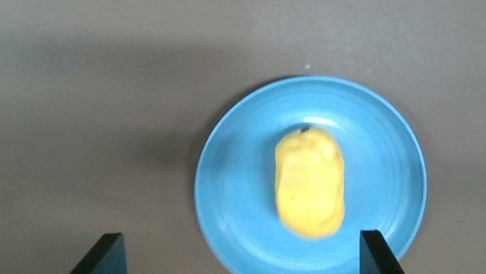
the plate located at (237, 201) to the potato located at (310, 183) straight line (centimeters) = 8
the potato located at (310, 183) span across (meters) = 0.05
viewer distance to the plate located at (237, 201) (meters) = 0.34
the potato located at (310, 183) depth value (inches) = 12
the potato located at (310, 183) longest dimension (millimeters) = 87
